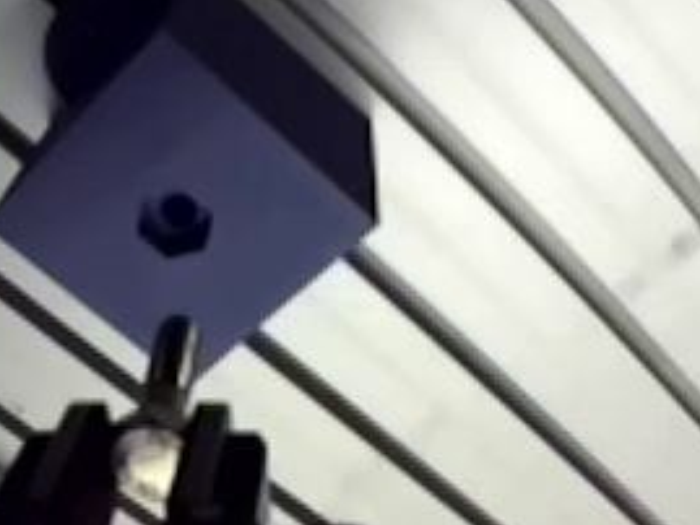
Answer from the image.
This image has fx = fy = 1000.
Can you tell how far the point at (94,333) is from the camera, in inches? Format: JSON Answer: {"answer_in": 14.0}
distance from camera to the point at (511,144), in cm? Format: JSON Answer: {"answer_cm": 31.9}
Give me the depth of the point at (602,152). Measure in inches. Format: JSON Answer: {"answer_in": 12.6}
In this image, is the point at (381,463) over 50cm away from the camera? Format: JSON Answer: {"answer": false}
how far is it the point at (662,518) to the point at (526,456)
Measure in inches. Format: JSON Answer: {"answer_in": 3.0}
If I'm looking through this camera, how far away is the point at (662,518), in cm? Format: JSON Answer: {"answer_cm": 40.3}
